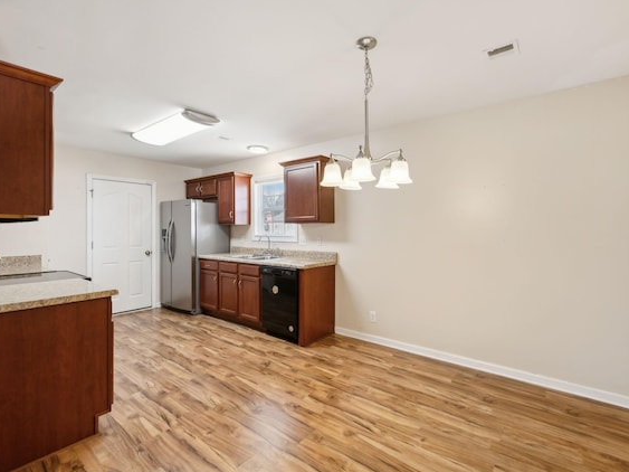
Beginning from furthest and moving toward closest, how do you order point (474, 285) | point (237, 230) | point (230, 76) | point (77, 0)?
point (237, 230) → point (474, 285) → point (230, 76) → point (77, 0)

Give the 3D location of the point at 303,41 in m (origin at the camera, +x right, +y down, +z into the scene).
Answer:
(-0.06, -1.18, 1.91)

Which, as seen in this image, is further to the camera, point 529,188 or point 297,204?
point 297,204

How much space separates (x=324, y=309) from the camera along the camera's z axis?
3.80m

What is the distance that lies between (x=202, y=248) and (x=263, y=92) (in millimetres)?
2967

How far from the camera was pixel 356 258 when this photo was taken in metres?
3.73

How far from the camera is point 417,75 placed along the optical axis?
2298 millimetres

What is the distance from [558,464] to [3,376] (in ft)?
10.0

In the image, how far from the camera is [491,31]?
5.85 ft

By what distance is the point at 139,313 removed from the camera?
4873 millimetres

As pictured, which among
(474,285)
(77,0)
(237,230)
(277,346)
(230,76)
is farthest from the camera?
(237,230)

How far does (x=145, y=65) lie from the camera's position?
87.6 inches

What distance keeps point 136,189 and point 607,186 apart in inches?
224

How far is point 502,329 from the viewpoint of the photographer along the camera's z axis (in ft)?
9.06

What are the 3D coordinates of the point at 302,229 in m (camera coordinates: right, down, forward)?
(-0.16, -0.08, 4.33)

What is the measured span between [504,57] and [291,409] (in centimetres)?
284

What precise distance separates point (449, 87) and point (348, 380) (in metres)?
2.57

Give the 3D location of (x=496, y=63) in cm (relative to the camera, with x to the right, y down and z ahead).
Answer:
(126, -119, 211)

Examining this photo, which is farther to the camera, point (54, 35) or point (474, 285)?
point (474, 285)

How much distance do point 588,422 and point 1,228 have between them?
5.98 metres

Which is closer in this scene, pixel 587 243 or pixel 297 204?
pixel 587 243

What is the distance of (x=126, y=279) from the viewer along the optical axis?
4921 millimetres

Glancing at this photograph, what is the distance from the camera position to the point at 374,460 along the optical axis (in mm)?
1766
